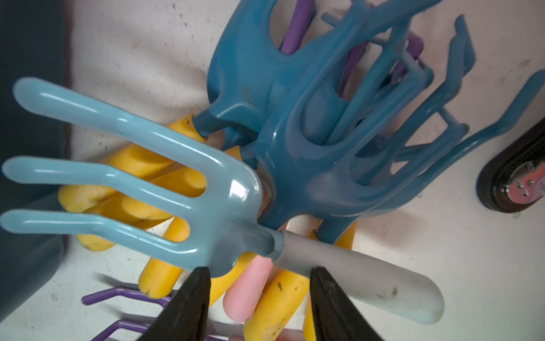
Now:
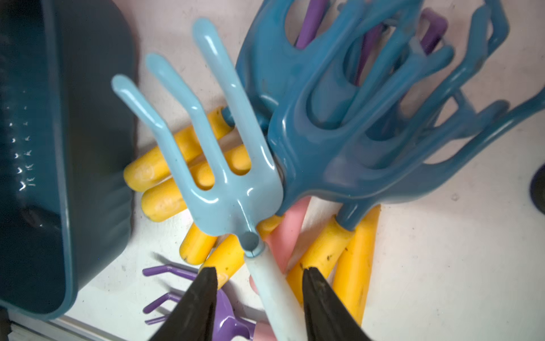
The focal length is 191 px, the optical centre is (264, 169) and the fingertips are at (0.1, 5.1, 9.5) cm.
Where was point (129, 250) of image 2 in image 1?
[62, 273]
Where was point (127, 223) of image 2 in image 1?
[58, 241]
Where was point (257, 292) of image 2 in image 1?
[228, 311]
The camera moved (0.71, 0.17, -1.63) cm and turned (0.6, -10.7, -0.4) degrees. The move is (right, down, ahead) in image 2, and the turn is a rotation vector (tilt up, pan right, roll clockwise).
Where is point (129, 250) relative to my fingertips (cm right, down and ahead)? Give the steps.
Same point in image 1: (62, 273)
Lens distortion: small
With the camera's turn undone = (62, 273) rotated by (-0.6, 10.7, 0.4) degrees = (124, 258)
Disparity in y = 258 - 250 = 8 px, too small to triangulate
Depth by eye ≈ 20.1 cm
Right of the camera ≈ -14.2 cm
Down from the camera ≈ 7.9 cm
Offset = (right, down, depth) - fingertips = (-14.2, 7.9, 20.1) - (0.1, 5.1, 9.5) = (-14.3, 2.8, 10.6) cm
Between the fingers? no
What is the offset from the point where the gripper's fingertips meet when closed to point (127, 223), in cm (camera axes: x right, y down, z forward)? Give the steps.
Same point in image 1: (58, 241)
Lens distortion: small
With the camera's turn undone = (58, 241) rotated by (-0.6, 10.7, 0.4) degrees = (122, 231)
Disparity in y = 231 - 223 = 8 px, too small to triangulate
Depth by eye ≈ 18.1 cm
Right of the camera ≈ -13.0 cm
Down from the camera ≈ 4.8 cm
Offset = (right, down, depth) - fingertips = (-13.0, 4.8, 18.1) - (0.1, 5.1, 9.5) = (-13.1, -0.3, 8.6) cm
Between the fingers? no
